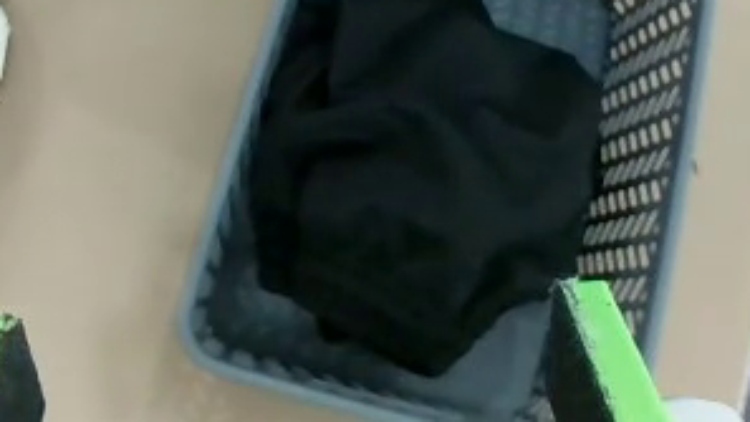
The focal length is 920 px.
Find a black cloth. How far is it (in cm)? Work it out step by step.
Pixel: (425, 145)
Endpoints: (261, 123), (589, 197)
Apparent span = √((589 − 261)² + (197 − 123)²) = 336 px
True span ≈ 16.1 cm
Depth = focal length × true span ÷ apparent span = 920 × 16.1 ÷ 336 = 44.1 cm
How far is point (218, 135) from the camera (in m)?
0.534
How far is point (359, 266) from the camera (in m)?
0.410
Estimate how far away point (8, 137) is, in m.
0.516
